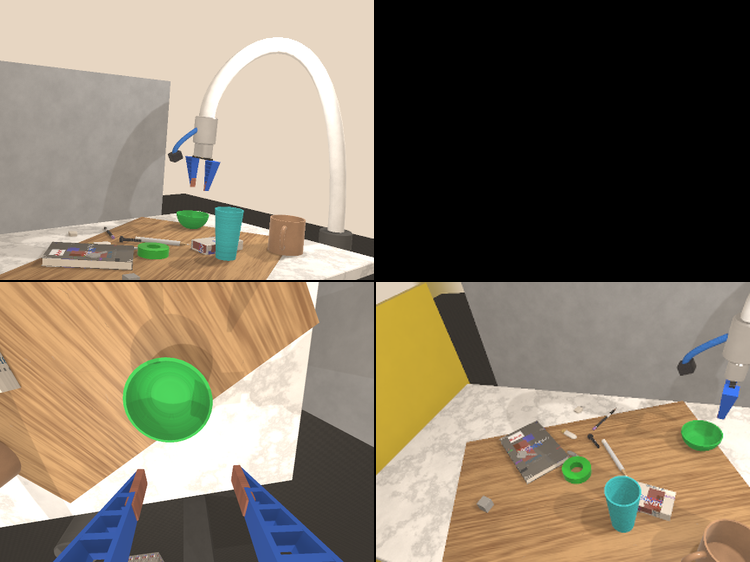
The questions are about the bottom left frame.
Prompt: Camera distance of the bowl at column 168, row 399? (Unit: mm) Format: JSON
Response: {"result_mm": 189}

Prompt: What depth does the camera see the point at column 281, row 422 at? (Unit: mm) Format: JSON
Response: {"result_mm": 212}

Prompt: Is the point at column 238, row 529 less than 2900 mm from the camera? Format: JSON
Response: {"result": true}

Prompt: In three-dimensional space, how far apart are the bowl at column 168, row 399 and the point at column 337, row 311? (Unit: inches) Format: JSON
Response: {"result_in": 16.4}

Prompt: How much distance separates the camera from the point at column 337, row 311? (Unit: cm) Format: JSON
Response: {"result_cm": 31.8}

